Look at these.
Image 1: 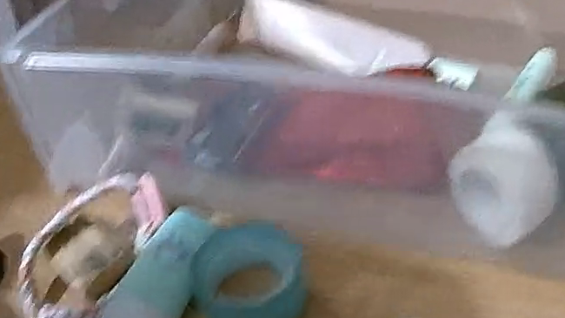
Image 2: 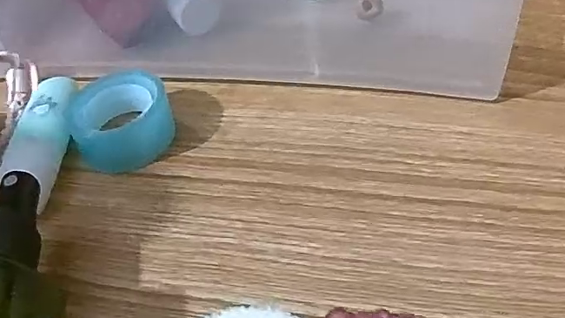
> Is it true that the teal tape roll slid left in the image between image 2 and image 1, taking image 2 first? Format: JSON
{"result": "no"}
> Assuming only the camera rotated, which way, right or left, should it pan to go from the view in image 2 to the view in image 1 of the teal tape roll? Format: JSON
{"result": "left"}
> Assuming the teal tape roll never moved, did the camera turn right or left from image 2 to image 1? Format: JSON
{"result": "left"}
